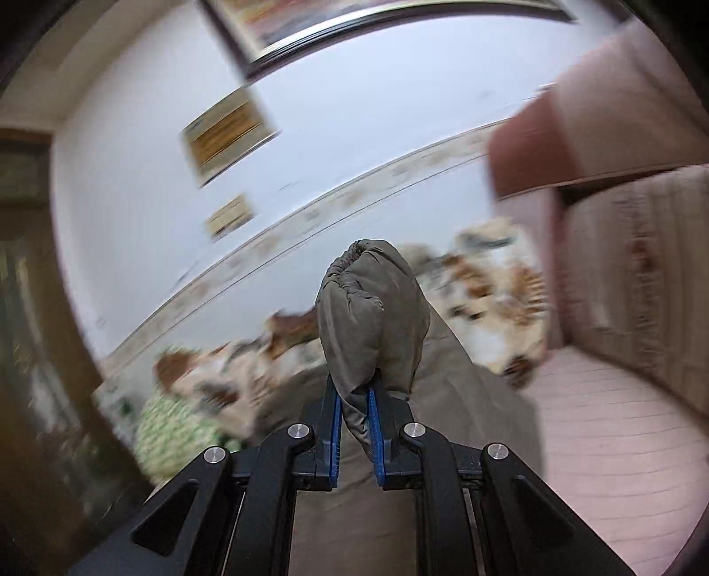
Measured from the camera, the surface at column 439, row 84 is 68.4 centimeters away.
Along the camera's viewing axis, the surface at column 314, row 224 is 81.8 centimeters out.
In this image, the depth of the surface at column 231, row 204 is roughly 82.5 centimeters.
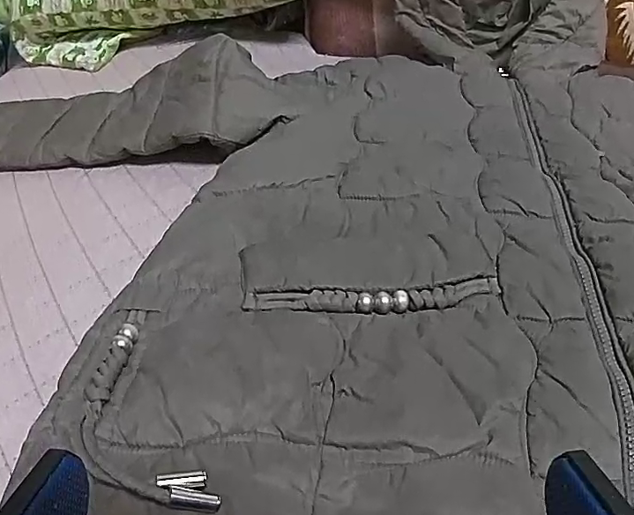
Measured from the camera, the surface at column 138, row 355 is 24.7 centimeters away.
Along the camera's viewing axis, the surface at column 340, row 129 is 44.5 centimeters out.
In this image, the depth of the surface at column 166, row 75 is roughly 53.6 centimeters.
